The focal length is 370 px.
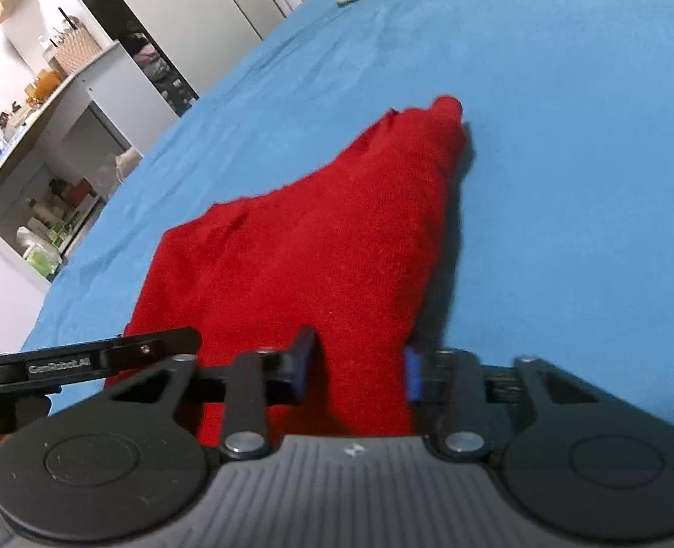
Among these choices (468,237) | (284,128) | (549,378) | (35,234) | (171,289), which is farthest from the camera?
(35,234)

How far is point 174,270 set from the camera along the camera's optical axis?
21.6 cm

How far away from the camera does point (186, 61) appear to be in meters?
1.069

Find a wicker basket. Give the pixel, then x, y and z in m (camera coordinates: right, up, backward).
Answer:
(76, 48), at (-0.756, 0.623, -0.721)

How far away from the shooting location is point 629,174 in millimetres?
127

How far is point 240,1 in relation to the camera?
125.5 centimetres

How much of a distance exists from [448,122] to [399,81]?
17.6 cm

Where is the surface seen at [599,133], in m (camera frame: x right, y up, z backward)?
(0.138, 0.072, -0.151)

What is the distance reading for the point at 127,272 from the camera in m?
0.350

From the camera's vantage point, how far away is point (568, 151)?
0.510 feet

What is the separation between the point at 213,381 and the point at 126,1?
1.340 meters

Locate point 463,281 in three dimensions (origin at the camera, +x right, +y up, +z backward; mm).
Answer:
(51, -3, -144)

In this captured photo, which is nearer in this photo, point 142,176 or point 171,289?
point 171,289

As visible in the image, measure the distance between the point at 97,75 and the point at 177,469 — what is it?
1108 mm

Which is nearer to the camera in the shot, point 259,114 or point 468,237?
point 468,237

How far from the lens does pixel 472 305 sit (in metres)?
0.135

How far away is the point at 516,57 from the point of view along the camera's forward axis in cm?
24.7

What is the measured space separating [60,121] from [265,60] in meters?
0.675
